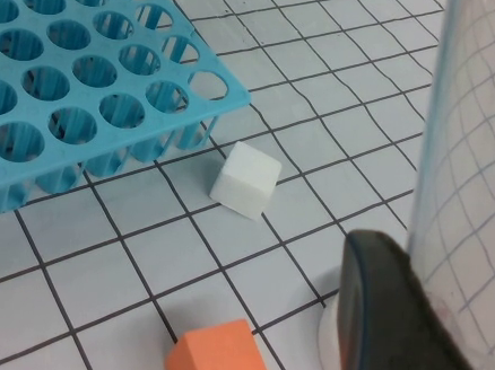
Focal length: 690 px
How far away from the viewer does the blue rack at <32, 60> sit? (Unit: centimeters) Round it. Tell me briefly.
From the viewpoint of this photo, the blue rack at <32, 60> is 40 centimeters away.
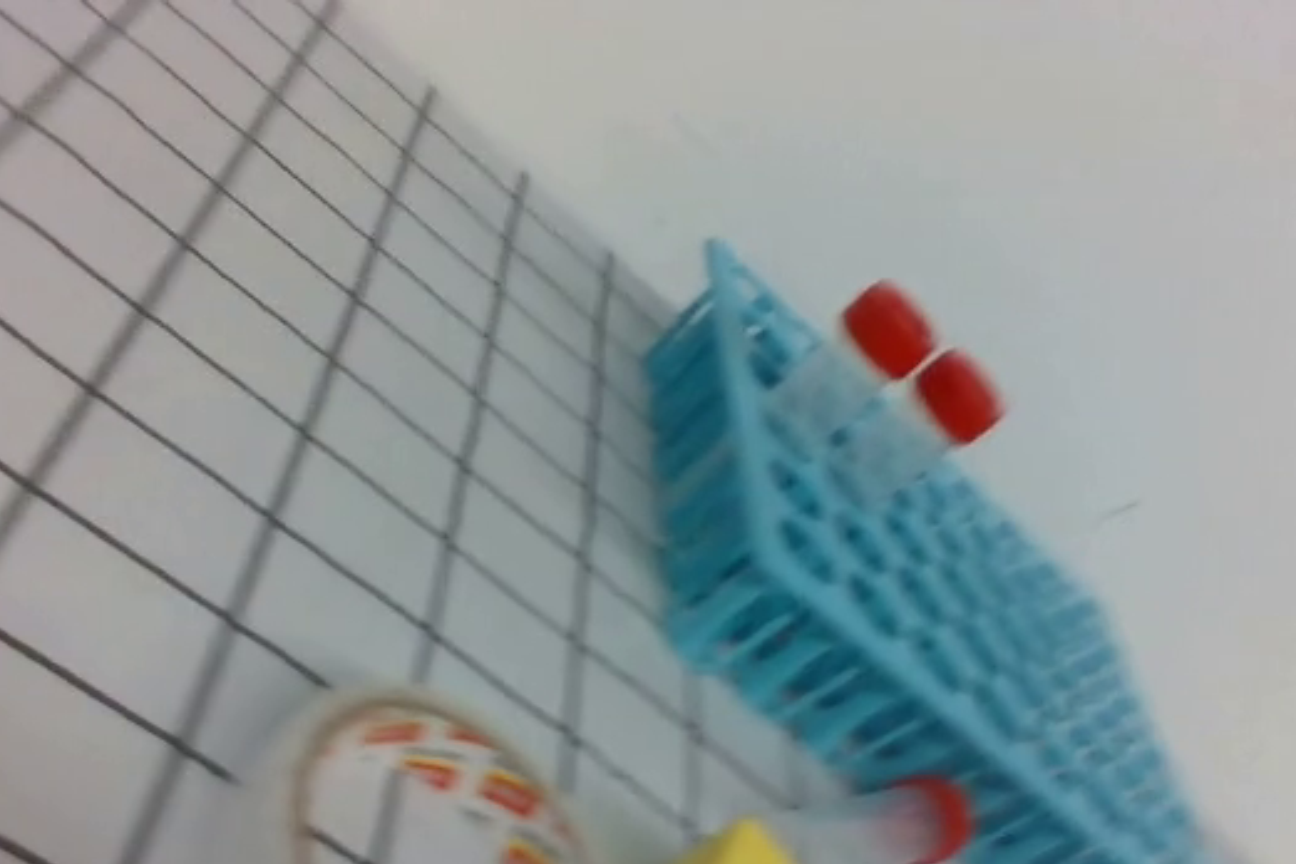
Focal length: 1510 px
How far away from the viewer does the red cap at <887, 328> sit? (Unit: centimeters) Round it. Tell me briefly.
From the viewpoint of this photo, the red cap at <887, 328> is 47 centimeters away.
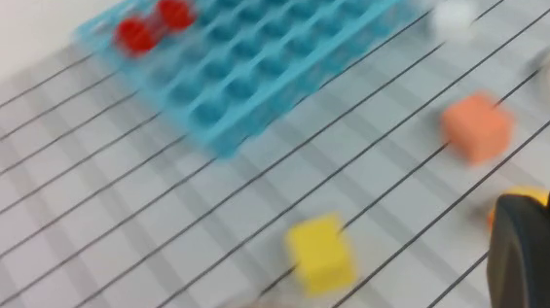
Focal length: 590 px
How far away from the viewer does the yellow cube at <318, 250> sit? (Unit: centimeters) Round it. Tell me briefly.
From the viewpoint of this photo, the yellow cube at <318, 250> is 37 centimeters away.
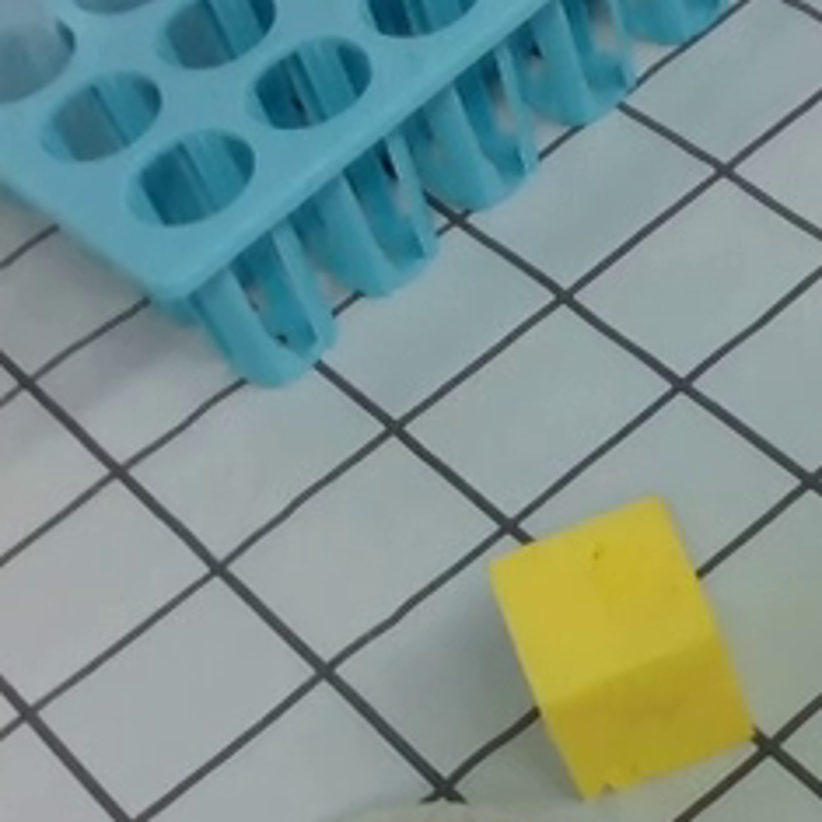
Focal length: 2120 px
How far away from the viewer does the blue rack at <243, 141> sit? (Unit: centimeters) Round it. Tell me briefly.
From the viewpoint of this photo, the blue rack at <243, 141> is 44 centimeters away.
